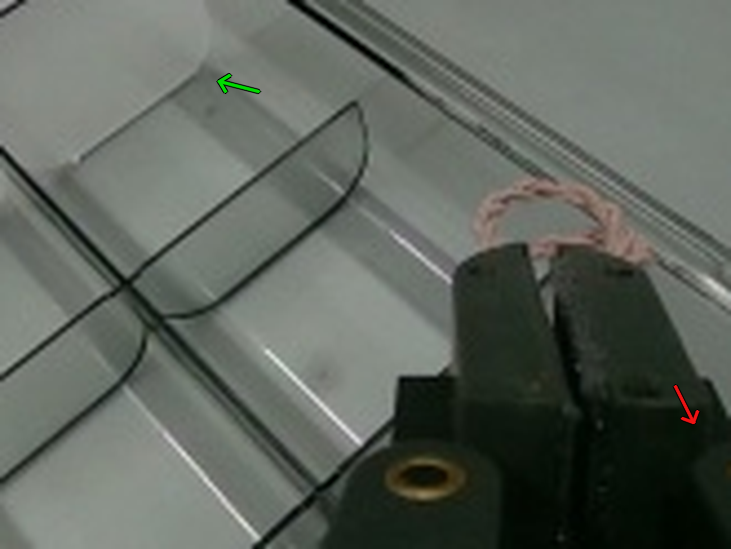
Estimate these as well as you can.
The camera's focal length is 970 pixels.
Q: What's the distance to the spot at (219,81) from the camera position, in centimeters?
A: 24.6
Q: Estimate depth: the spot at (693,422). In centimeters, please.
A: 6.8
